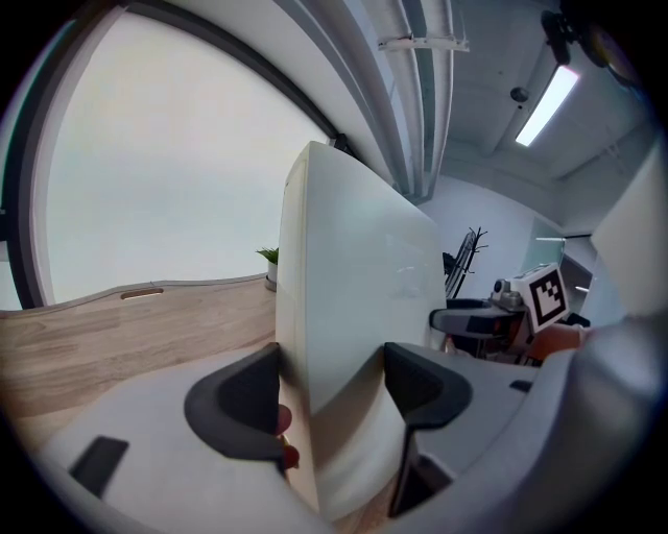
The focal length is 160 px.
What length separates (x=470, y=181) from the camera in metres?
2.065

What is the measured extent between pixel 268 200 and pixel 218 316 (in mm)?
822

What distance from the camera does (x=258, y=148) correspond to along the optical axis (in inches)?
28.23

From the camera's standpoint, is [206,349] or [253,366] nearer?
[253,366]

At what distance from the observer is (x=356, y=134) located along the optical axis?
1.052 metres

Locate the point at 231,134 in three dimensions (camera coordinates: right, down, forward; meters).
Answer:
(-0.501, -0.654, 0.561)

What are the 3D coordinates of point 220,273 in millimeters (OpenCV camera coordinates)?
(-655, 46, 812)

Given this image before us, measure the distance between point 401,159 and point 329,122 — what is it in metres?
1.056

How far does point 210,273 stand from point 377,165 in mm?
1805

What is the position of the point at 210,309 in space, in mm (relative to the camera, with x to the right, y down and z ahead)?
(-308, 110, 332)

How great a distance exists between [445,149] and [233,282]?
378.3 centimetres

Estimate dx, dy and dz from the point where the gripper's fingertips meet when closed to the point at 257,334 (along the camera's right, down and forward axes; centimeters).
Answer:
(-17.5, 9.9, 20.6)

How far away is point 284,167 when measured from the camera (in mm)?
915

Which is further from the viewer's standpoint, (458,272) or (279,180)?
(458,272)

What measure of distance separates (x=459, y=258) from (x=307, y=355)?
1964 millimetres

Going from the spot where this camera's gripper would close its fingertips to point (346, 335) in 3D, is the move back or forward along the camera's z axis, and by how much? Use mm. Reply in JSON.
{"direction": "back", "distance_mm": 28}

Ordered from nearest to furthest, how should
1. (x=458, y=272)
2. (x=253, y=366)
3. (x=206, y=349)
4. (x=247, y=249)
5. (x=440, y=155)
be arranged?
(x=253, y=366), (x=206, y=349), (x=247, y=249), (x=440, y=155), (x=458, y=272)

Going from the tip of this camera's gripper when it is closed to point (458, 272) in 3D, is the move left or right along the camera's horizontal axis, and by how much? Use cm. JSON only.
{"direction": "right", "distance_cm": 142.2}

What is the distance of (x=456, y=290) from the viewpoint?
6.906 ft

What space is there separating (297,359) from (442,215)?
3130 mm

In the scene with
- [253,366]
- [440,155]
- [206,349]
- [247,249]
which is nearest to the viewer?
[253,366]

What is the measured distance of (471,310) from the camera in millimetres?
144

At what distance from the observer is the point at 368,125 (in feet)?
2.978

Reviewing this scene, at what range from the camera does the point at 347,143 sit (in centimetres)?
124.2

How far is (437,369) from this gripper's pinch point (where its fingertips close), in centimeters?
7.1

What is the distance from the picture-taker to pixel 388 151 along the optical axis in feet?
4.610

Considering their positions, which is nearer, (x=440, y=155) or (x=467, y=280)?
(x=440, y=155)
